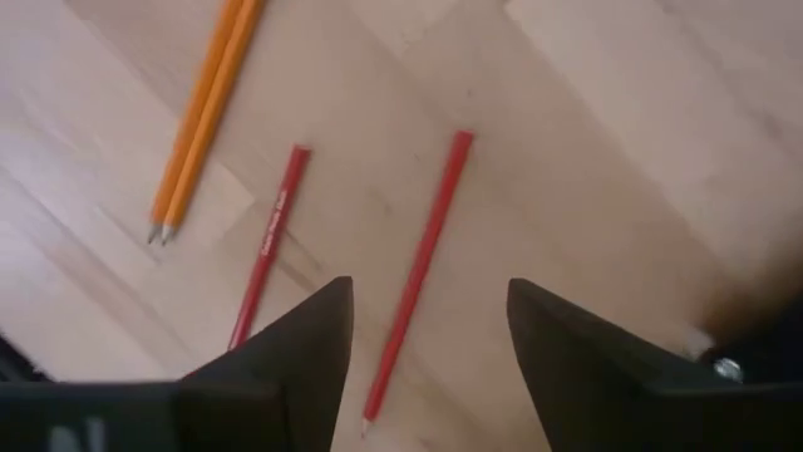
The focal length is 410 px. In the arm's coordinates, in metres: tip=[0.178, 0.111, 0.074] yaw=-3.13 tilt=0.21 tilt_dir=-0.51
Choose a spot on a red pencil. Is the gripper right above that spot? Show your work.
Red pencil: pixel (464, 137)
Spot straight below the gripper: (457, 222)
Offset right in the image ~ 0.002 m
Offset up in the image ~ 0.038 m
Image right, in the arm's axes = (cos(yaw), sin(yaw)) = (cos(-3.13), sin(-3.13)) = (-1.000, -0.012)
Image up, in the arm's axes = (-sin(yaw), cos(yaw)) = (0.012, -1.000)
Move = offset right * image right + offset up * image up = 0.002 * (-1.000, -0.012) + 0.038 * (0.012, -1.000) = (-0.002, -0.038) m
Goal = tip + move = (0.178, 0.111) + (-0.002, -0.038) = (0.176, 0.073) m
Distance to move = sqrt((-0.002)**2 + (-0.038)**2) = 0.038 m
Lined up (within 0.02 m)? 0.038 >= 0.02, so no
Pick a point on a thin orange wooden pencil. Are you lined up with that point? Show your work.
Thin orange wooden pencil: pixel (223, 26)
Spot straight below the gripper: (457, 222)
Offset right in the image ~ -0.103 m
Offset up in the image ~ 0.085 m
Image right, in the arm's axes = (cos(yaw), sin(yaw)) = (cos(-3.13), sin(-3.13)) = (-1.000, -0.012)
Image up, in the arm's axes = (-sin(yaw), cos(yaw)) = (0.012, -1.000)
Move = offset right * image right + offset up * image up = -0.103 * (-1.000, -0.012) + 0.085 * (0.012, -1.000) = (0.104, -0.084) m
Goal = tip + move = (0.178, 0.111) + (0.104, -0.084) = (0.282, 0.027) m
Distance to move = sqrt(0.104**2 + (-0.084)**2) = 0.134 m
Lined up (within 0.02 m)? 0.134 >= 0.02, so no
